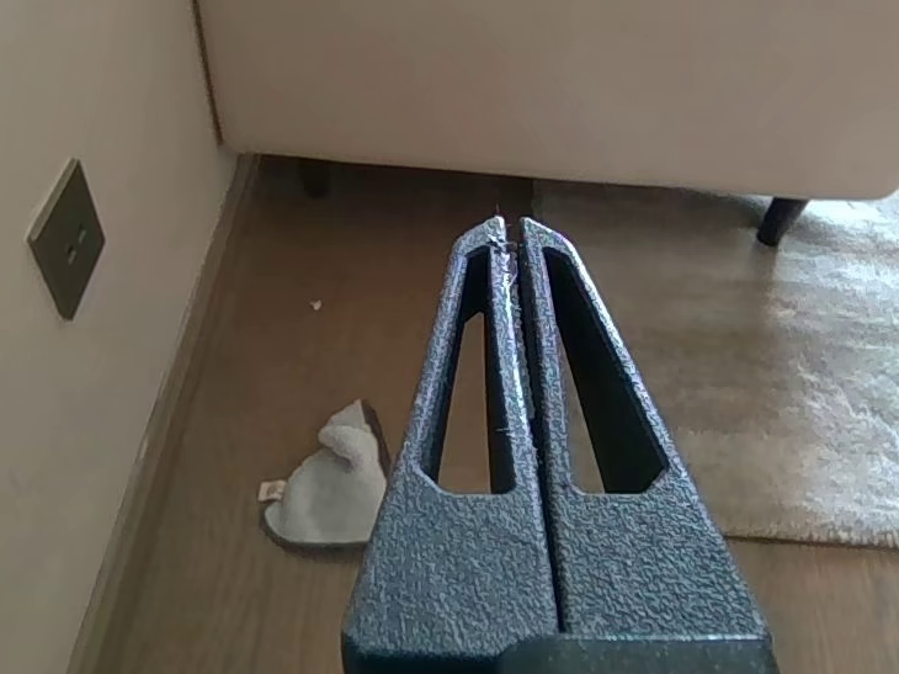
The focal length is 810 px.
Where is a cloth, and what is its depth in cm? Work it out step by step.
Location: (324, 488)
Opposite edges: (282, 545), (384, 445)
Apparent size = sqrt((384 - 282)^2 + (545 - 445)^2) = 143 px
Real size ≈ 13.9 cm
Distance = focal length * real size / apparent size = 810 * 13.9 / 143 = 78.7 cm
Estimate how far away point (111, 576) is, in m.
0.701
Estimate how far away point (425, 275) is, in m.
1.045
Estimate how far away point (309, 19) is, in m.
0.827
